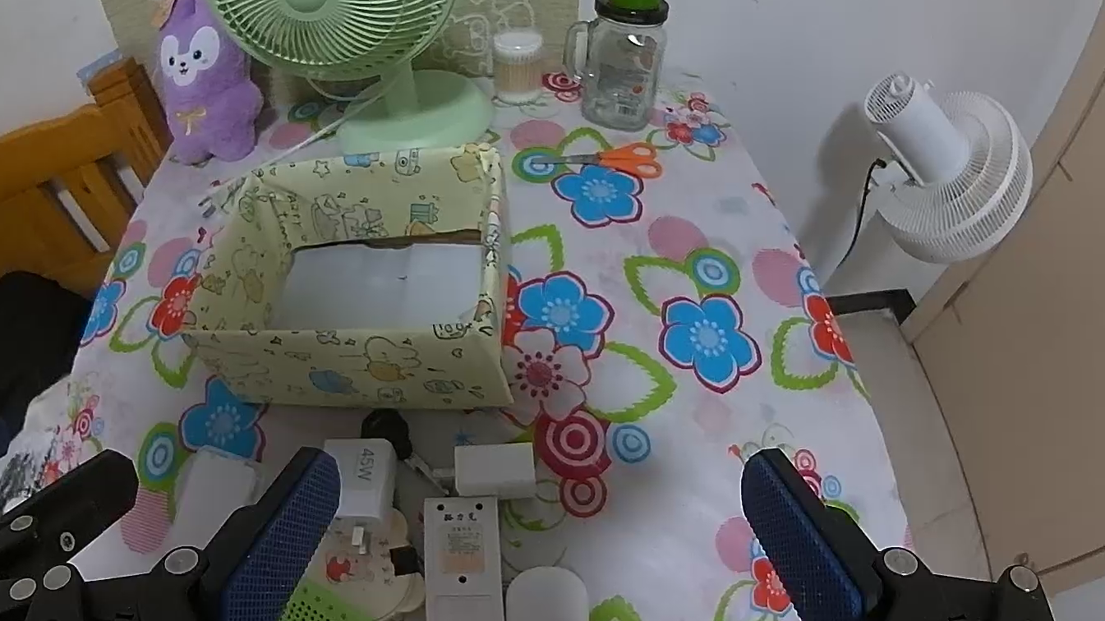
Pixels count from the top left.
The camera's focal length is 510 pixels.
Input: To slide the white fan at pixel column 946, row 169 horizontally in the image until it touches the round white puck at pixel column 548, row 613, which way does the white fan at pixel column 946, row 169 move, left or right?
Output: Left
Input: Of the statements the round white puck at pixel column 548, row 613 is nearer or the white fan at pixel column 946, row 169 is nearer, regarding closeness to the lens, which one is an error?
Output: The white fan is nearer
